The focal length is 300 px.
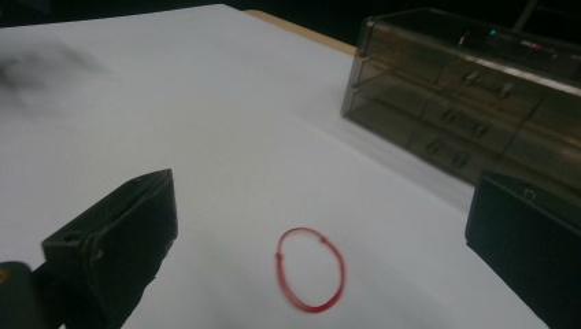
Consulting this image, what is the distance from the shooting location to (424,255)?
0.682ft

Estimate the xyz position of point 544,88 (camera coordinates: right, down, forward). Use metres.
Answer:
(0.177, -0.053, 0.206)

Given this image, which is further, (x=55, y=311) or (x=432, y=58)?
(x=432, y=58)

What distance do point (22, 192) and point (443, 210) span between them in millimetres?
322

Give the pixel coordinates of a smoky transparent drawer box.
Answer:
(481, 103)

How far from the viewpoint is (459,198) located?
0.843 feet

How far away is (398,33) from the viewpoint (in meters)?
0.257

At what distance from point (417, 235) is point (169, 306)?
0.570ft

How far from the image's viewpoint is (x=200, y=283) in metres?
0.178

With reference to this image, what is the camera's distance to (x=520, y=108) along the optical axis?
0.721 ft

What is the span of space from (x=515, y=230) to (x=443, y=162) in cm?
22.2

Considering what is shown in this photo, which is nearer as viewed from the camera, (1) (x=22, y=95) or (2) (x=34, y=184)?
(2) (x=34, y=184)

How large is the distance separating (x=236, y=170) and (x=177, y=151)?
0.059 meters

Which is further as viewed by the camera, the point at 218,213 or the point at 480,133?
the point at 480,133

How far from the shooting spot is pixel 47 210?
206 millimetres

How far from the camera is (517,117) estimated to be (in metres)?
0.223

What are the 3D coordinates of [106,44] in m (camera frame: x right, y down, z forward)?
(-0.268, -0.174, 0.431)

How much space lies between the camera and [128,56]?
40.6cm
